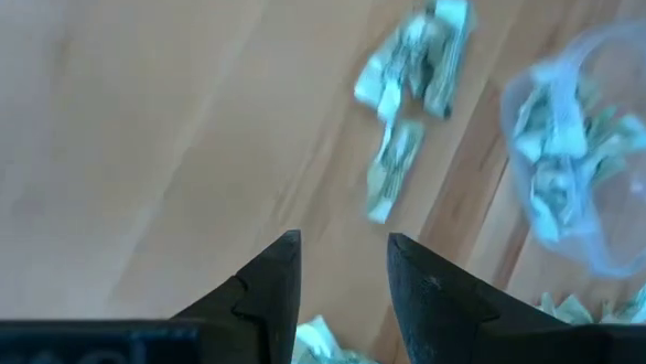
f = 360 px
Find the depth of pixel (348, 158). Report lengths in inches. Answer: 7.3
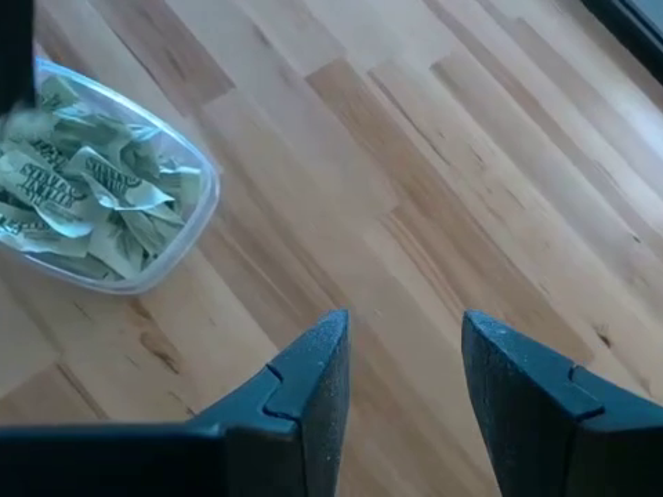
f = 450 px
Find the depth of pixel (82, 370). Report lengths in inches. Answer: 10.1
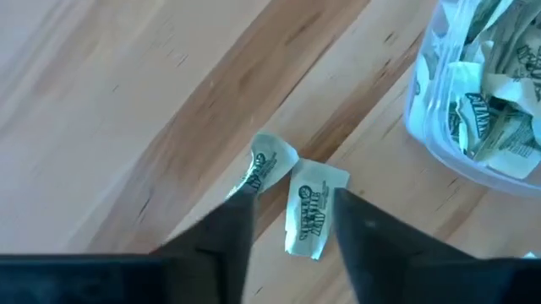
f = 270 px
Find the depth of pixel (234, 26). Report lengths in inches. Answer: 6.2
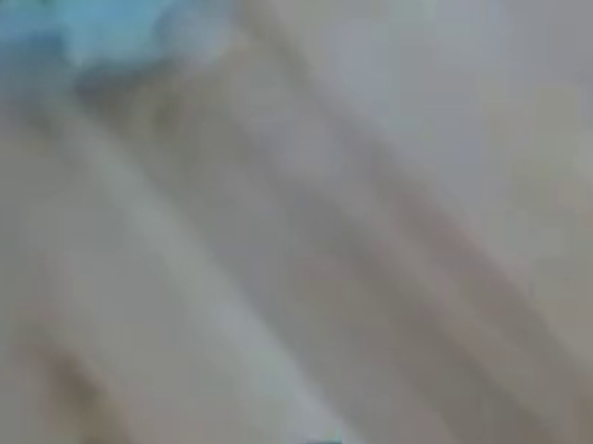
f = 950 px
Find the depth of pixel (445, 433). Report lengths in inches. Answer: 9.0
